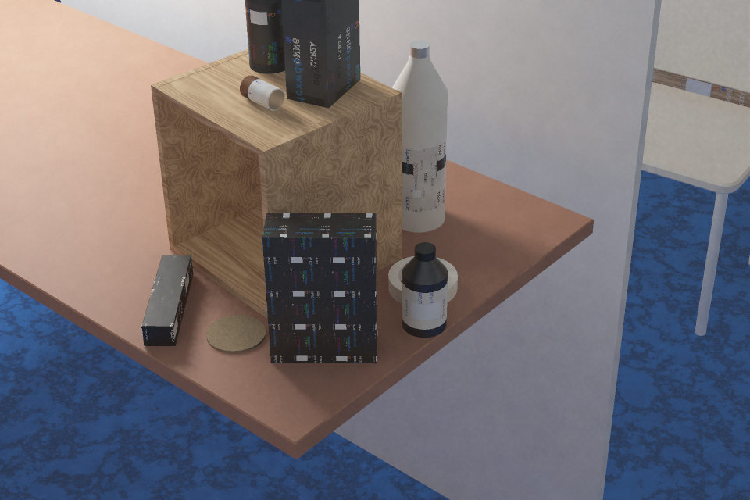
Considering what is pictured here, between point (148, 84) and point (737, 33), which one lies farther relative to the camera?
point (737, 33)

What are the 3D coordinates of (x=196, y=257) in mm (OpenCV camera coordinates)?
(-279, 12, 2063)

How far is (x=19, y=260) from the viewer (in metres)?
2.083

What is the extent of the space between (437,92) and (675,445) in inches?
55.65

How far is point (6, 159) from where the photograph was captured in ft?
7.706

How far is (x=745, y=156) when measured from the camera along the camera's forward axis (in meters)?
3.284

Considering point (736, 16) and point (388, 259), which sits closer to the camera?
point (388, 259)

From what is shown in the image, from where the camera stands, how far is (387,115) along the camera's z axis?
1.912 m

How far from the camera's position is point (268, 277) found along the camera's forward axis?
1.780 metres

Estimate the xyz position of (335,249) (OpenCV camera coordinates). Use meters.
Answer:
(-0.052, -0.001, 1.752)

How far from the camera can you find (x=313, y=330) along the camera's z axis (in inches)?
71.99

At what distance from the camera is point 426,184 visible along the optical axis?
2.090 meters

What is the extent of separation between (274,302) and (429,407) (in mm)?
1112

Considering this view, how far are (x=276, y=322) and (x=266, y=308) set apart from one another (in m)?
0.132

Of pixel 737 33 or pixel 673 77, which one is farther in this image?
pixel 673 77

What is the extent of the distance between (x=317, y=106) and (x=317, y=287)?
272mm

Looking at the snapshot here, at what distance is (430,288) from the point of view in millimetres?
1859
